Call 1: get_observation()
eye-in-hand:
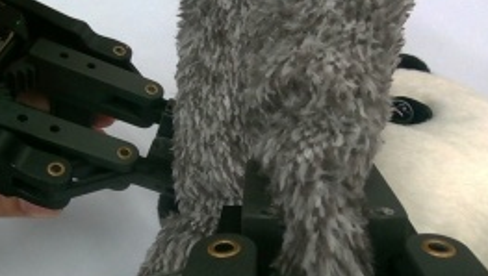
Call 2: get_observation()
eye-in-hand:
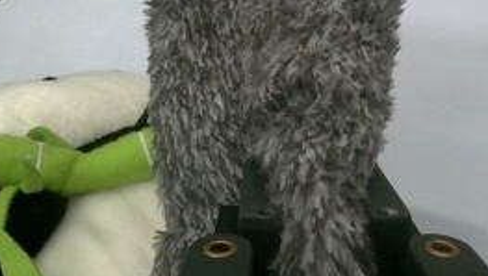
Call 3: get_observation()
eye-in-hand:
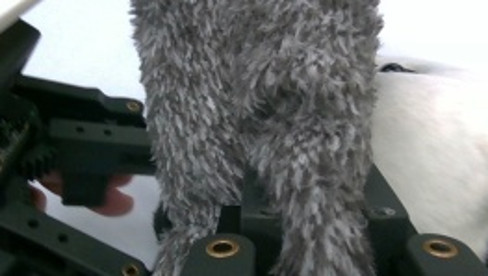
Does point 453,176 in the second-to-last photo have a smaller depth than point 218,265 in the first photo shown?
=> no
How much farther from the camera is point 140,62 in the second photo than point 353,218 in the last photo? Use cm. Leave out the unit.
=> 28.0
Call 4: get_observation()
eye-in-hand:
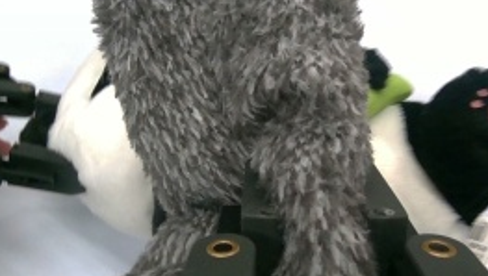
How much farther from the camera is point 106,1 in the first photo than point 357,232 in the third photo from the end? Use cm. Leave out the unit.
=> 28.7
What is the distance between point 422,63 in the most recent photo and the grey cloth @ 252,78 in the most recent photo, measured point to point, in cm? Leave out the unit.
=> 24.2
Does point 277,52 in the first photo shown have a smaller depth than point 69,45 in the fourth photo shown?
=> yes
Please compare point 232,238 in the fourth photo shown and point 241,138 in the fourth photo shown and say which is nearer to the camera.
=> point 232,238 in the fourth photo shown
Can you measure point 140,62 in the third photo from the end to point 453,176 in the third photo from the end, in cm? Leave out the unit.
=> 26.5
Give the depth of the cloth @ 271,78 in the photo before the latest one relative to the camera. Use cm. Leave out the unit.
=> 8.8
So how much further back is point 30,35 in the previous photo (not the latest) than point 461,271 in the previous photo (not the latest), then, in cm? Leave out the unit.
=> 6.2
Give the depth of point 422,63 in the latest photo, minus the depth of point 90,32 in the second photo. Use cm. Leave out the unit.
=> -12.3
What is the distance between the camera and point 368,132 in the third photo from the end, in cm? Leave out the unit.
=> 8.0
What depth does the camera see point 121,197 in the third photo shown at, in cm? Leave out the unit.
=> 19.3
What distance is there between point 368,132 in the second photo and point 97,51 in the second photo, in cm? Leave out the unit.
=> 36.2
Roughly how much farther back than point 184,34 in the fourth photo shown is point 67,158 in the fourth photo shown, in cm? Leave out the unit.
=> 10.7
